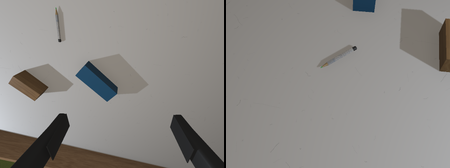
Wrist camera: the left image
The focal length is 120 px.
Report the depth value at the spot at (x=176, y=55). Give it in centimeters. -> 35.9
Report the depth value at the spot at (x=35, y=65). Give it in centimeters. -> 42.5
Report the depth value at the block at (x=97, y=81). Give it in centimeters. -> 38.1
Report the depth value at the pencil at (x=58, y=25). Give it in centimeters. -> 34.7
